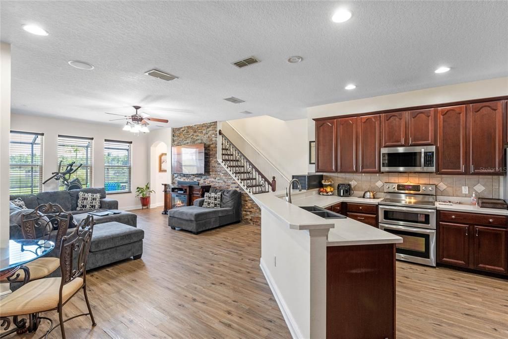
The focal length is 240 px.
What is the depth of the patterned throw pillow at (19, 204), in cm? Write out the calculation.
Edge pixels: (14, 199), (26, 208)
Actual size ≈ 30.2 cm
Size in the image = √((26 − 14)² + (208 − 199)²) = 15 px
Depth = focal length × actual size / size in the image = 240 × 30.2 / 15 = 483.2 cm
